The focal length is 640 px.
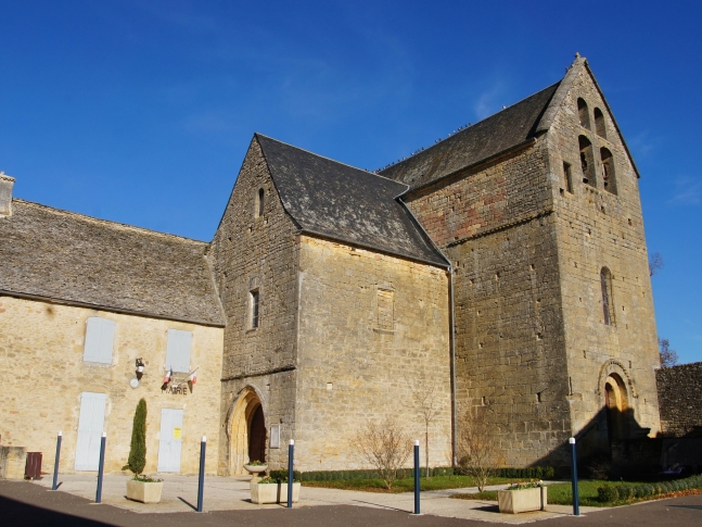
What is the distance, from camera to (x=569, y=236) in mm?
20265

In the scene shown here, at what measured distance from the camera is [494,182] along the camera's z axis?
22.4m

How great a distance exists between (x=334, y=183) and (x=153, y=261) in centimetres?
739

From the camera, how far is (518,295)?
2055cm

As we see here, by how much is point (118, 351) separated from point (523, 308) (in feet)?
42.8

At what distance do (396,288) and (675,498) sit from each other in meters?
10.6

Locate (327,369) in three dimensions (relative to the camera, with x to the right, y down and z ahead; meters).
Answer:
(-0.72, 3.20, 19.08)

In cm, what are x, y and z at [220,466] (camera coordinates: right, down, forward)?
(-438, 683, 2131)

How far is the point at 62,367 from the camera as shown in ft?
63.0

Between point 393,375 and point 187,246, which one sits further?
point 187,246

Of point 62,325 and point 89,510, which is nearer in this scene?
point 89,510

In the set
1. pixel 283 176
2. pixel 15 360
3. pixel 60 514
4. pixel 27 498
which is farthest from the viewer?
pixel 283 176

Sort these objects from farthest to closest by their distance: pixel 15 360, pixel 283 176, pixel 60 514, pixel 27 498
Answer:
1. pixel 283 176
2. pixel 15 360
3. pixel 27 498
4. pixel 60 514

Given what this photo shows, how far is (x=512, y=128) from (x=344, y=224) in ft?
24.0

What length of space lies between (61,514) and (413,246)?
1539cm

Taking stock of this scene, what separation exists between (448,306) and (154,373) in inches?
410

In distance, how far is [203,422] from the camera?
70.9 feet

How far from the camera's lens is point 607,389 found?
20163 millimetres

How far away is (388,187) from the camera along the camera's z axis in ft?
88.0

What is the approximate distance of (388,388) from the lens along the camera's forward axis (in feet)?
66.8

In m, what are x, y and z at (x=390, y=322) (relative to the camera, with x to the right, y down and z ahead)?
(1.30, 1.95, 21.15)

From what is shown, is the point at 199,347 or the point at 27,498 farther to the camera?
the point at 199,347

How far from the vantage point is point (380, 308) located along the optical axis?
21.0m
